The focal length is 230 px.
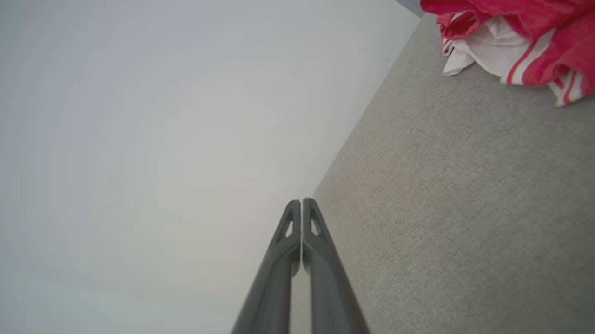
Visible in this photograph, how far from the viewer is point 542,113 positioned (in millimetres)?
143

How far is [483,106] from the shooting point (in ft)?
0.61

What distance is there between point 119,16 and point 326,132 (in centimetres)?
50.6

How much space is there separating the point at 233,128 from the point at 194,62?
0.17 meters

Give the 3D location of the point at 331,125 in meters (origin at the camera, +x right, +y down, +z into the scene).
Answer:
(0.091, -0.111, 0.608)

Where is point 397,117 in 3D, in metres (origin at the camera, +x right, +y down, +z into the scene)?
(0.129, -0.065, 0.296)

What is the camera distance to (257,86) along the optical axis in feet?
1.80

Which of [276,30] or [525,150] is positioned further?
[276,30]

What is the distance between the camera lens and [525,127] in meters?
0.15

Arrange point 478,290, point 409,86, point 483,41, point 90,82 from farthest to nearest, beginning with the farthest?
point 90,82
point 409,86
point 483,41
point 478,290

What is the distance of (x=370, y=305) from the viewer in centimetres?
22.1

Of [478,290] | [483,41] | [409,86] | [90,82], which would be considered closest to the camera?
[478,290]

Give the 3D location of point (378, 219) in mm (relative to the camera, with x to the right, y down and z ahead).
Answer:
(89, 57, 253)

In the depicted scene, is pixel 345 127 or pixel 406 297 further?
pixel 345 127

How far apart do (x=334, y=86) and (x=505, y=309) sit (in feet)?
1.70

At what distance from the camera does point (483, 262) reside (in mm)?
148

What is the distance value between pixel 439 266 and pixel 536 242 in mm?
63

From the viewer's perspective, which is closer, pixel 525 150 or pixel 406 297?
pixel 525 150

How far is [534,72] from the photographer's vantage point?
0.471ft

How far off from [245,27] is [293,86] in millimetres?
162

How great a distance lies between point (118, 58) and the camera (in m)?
0.47

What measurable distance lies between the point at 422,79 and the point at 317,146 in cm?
37.0

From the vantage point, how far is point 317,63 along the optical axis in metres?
0.54
